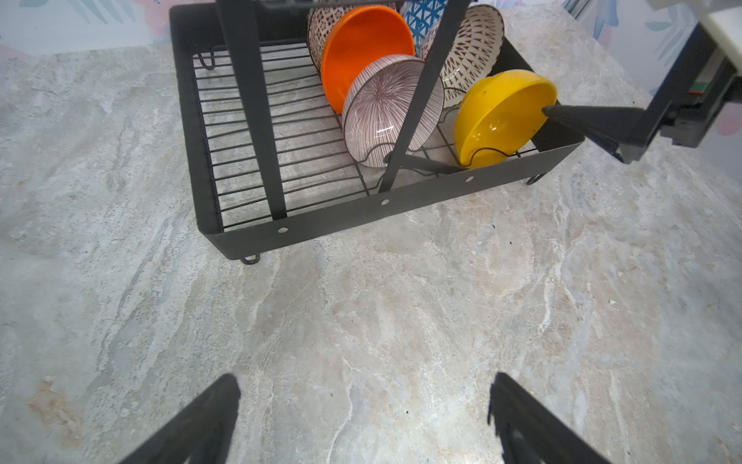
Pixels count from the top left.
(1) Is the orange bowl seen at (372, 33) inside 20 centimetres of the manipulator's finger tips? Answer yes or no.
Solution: no
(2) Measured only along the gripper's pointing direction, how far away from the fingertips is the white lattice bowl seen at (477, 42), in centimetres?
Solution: 36.1 centimetres
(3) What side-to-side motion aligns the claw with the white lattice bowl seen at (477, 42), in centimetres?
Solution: right by 15.8 centimetres
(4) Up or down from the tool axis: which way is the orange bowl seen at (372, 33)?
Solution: up
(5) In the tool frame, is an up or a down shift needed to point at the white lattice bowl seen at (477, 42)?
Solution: up
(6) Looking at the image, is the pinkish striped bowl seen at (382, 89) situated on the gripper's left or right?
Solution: right
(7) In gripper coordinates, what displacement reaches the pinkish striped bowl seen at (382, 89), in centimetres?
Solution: right by 2.4 centimetres, then up by 9.6 centimetres, then forward by 27.2 centimetres
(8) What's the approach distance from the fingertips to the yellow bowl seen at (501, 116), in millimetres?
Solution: 281 millimetres
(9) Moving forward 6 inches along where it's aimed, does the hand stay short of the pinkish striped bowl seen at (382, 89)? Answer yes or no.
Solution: yes
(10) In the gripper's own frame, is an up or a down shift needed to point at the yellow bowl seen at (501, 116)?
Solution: up
